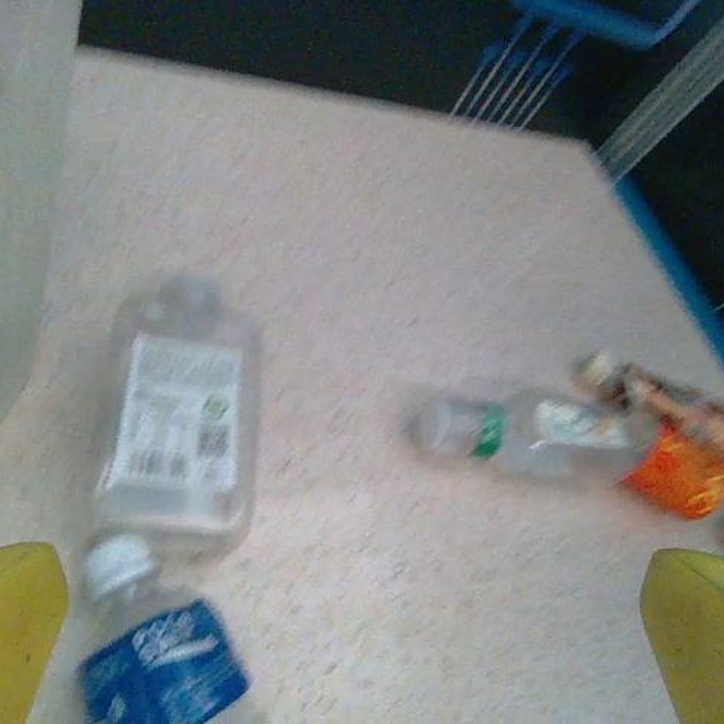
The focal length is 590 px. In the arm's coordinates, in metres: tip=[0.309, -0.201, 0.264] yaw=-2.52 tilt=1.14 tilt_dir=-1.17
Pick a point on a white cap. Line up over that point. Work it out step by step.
White cap: at (121, 564)
Where the gripper would land: (155, 691)
Offset right in the picture ≈ -0.022 m
Offset up in the picture ≈ 0.052 m
Picture right, in the arm's axes = (cos(yaw), sin(yaw)) = (cos(-2.52), sin(-2.52)) = (-0.813, -0.582)
Picture up, in the arm's axes = (-sin(yaw), cos(yaw)) = (0.582, -0.813)
Move = offset right * picture right + offset up * picture up = -0.022 * (-0.813, -0.582) + 0.052 * (0.582, -0.813) = (0.048, -0.029) m
Target = tip + move = (0.309, -0.201) + (0.048, -0.029) = (0.357, -0.230) m
Distance to move = sqrt(0.048^2 + (-0.029)^2) = 0.056 m
Lined up already (within 0.02 m)? 0.056 >= 0.02, so no
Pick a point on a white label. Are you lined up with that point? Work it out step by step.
White label: at (175, 415)
Where the gripper would land: (155, 691)
Offset right in the picture ≈ -0.012 m (as if seen from straight overhead; perspective puts the point's pixel right of the landing spot)
Offset up in the picture ≈ 0.129 m
Picture right, in the arm's axes = (cos(yaw), sin(yaw)) = (cos(-2.52), sin(-2.52)) = (-0.813, -0.582)
Picture up, in the arm's axes = (-sin(yaw), cos(yaw)) = (0.582, -0.813)
Move = offset right * picture right + offset up * picture up = -0.012 * (-0.813, -0.582) + 0.129 * (0.582, -0.813) = (0.085, -0.098) m
Target = tip + move = (0.309, -0.201) + (0.085, -0.098) = (0.394, -0.299) m
Distance to move = sqrt(0.085^2 + (-0.098)^2) = 0.130 m
Lined up (within 0.02 m)? 0.130 >= 0.02, so no
